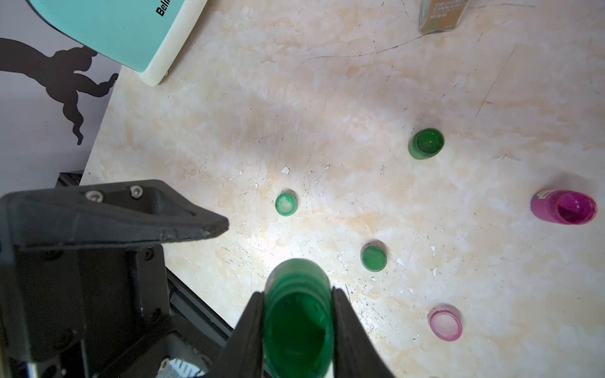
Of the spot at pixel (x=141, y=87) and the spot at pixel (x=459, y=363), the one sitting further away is the spot at pixel (x=141, y=87).
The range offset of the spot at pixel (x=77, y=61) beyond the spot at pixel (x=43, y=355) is 356 mm.
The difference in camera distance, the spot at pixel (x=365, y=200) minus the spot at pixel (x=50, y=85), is -137 mm.
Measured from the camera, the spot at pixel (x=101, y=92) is 508 mm away.
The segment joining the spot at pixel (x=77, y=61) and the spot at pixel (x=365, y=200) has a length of 640 mm.
